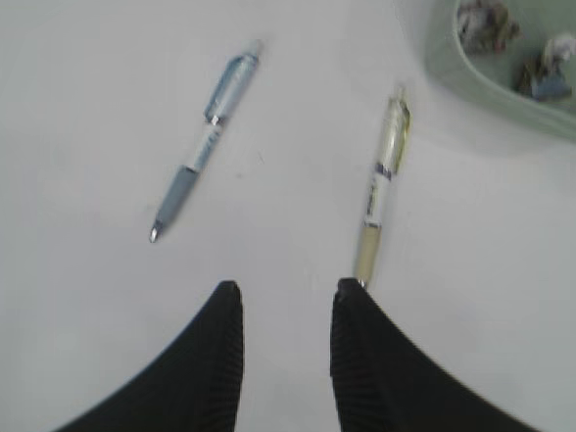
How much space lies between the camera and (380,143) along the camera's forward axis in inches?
12.21

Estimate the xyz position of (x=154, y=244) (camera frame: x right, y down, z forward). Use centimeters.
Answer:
(-9.0, 1.9, 32.4)

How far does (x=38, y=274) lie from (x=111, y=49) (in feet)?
0.518

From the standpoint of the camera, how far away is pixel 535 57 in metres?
0.286

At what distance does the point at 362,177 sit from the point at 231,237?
0.096 metres

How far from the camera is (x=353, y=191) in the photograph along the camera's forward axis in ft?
1.041

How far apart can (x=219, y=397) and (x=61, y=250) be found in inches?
10.94

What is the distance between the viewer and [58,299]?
1.086 ft

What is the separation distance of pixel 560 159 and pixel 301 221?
174 mm

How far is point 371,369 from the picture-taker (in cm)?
8.0

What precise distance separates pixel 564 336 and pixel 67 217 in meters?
0.341

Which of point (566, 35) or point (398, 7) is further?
point (398, 7)

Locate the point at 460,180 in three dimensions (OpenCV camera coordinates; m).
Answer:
(0.114, -0.023, 0.316)

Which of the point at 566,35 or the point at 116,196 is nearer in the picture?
the point at 566,35

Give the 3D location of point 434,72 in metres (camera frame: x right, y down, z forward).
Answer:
(0.091, -0.089, 0.294)

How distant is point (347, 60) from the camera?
1.010 feet

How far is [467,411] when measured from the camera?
0.068 meters

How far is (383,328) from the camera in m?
0.093

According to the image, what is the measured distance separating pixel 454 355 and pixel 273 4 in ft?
0.855

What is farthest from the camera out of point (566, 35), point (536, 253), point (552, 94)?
point (536, 253)

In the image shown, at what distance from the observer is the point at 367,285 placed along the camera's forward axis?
12.67 inches

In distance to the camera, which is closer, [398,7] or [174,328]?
[398,7]

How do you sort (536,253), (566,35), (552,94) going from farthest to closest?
(536,253) → (552,94) → (566,35)
